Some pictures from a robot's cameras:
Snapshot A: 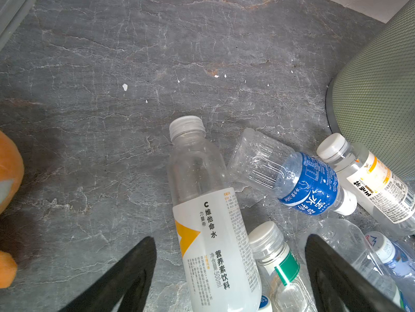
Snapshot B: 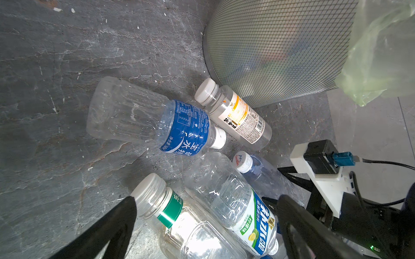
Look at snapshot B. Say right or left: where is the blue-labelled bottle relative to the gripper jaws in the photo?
left
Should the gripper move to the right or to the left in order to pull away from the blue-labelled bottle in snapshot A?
left
